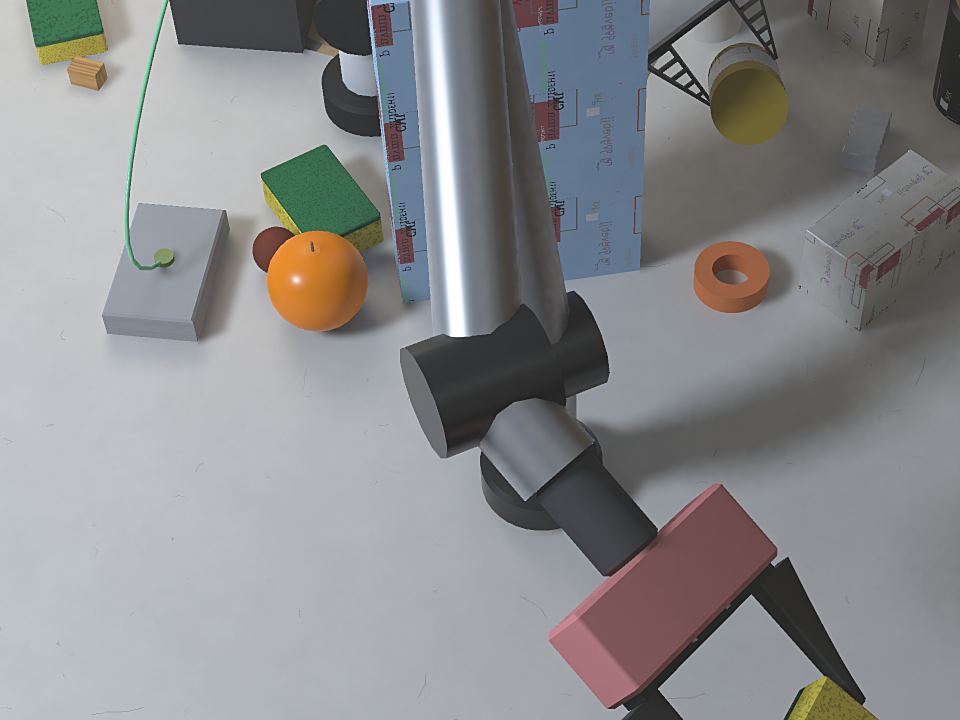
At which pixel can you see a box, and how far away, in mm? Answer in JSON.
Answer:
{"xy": [882, 240], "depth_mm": 1593}

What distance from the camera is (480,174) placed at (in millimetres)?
1190

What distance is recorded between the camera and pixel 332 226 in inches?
65.88

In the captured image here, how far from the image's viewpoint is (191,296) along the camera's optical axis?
5.385 feet

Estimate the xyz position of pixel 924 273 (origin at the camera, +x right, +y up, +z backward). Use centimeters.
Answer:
(36.2, 7.0, -165.3)

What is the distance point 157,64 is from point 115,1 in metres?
0.098

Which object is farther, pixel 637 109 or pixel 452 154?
pixel 637 109

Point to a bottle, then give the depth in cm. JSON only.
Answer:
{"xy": [746, 94], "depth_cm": 157.4}

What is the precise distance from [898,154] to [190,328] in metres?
0.621

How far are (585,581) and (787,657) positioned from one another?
6.18 inches

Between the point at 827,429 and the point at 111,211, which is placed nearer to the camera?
the point at 827,429

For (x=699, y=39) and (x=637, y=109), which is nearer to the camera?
(x=637, y=109)

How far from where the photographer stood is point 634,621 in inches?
45.08

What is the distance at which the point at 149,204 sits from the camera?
1.705m

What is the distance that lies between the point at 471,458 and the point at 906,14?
57.9 centimetres

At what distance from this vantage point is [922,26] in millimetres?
1814

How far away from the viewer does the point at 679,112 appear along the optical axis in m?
1.786

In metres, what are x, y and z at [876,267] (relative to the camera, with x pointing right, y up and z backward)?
(0.307, 0.072, -1.576)

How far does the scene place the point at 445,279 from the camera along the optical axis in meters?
1.186
